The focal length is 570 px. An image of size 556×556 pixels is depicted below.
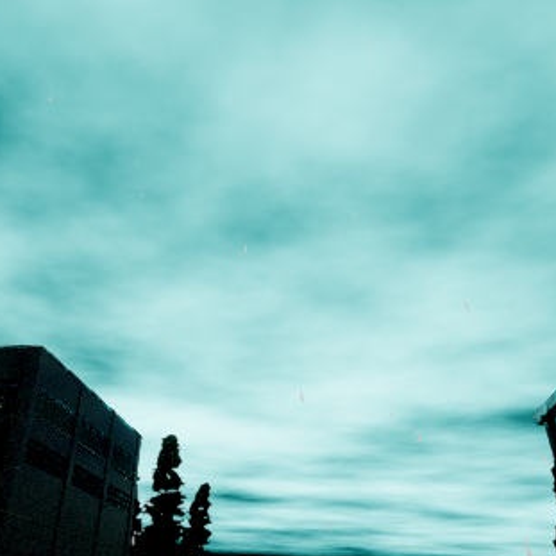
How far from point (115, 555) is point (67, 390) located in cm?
1849

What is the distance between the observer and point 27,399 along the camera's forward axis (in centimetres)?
3691

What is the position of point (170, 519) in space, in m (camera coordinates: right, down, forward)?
(-14.29, 29.11, 75.03)

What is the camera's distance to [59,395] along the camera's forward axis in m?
41.9

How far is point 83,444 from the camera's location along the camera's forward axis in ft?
152

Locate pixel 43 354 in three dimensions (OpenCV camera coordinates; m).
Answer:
(-16.53, 5.24, 38.80)

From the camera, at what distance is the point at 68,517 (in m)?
43.4

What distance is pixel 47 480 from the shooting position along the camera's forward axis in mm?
39891

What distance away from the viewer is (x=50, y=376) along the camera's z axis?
40.4 metres

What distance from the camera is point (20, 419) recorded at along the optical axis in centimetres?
3636

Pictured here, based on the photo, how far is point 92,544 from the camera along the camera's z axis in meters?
47.8

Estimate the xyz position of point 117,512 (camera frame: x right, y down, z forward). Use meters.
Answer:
(-15.13, 20.61, 53.69)

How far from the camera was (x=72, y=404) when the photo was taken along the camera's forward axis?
145ft
